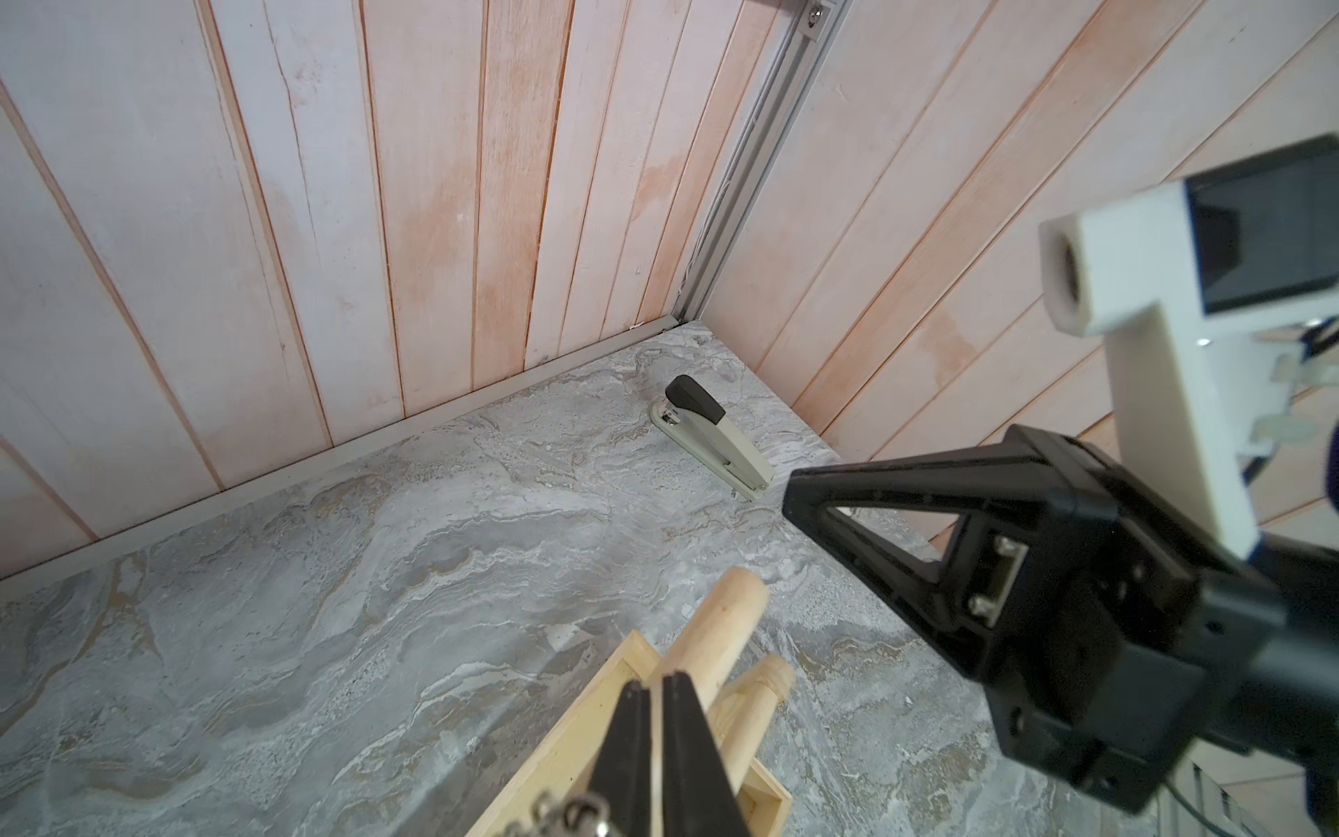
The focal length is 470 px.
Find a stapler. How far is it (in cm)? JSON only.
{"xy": [713, 434], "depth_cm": 49.4}
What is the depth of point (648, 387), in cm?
55.7
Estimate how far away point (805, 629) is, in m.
0.439
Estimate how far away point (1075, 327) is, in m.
0.128
